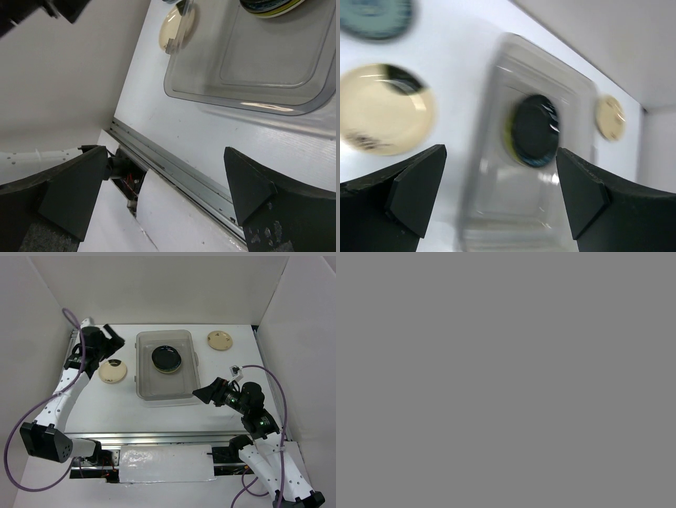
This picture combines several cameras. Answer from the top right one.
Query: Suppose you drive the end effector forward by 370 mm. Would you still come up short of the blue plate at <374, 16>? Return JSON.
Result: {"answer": false}
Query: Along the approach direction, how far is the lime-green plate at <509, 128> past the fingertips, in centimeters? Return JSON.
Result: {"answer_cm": 19.7}
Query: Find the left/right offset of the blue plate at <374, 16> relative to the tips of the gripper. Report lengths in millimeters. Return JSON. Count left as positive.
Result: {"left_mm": 221}
